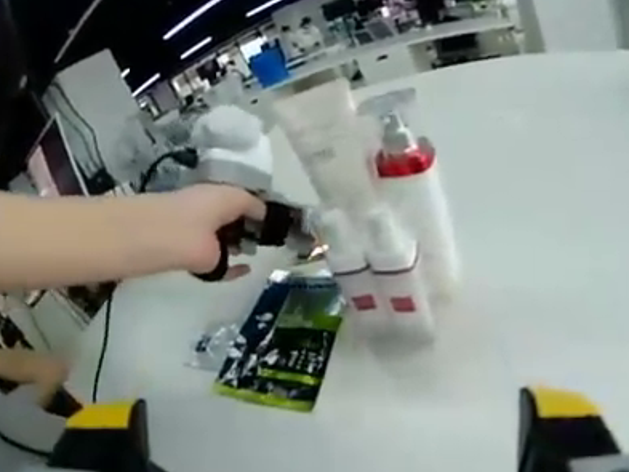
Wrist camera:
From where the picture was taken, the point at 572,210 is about 0.266 m away.
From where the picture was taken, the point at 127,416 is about 0.082 m away.
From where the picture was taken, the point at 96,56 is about 3.519 m away.
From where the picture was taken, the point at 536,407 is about 0.074 m away.
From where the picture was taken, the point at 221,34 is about 4.531 m away.
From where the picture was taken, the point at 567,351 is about 0.171 m away.
